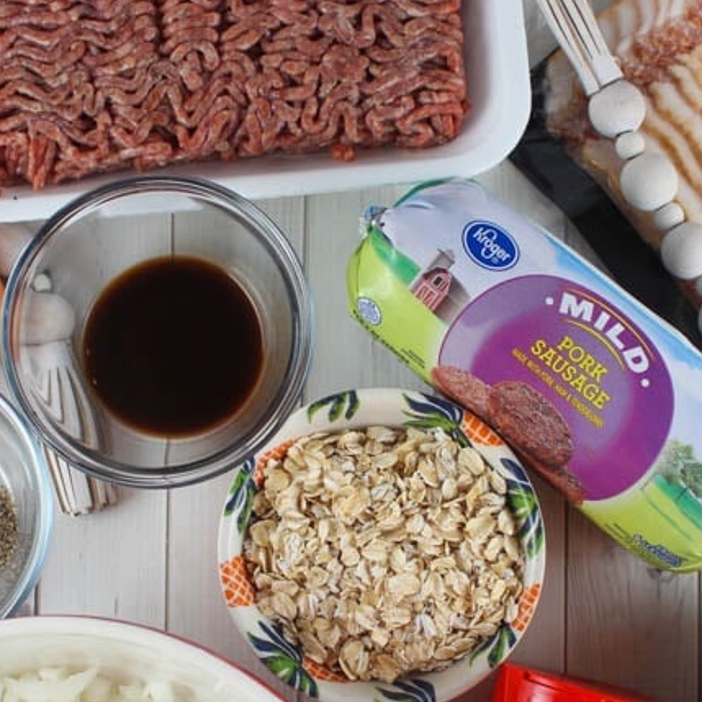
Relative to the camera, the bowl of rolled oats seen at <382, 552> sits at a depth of 62 cm.
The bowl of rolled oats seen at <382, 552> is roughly 11 cm across.
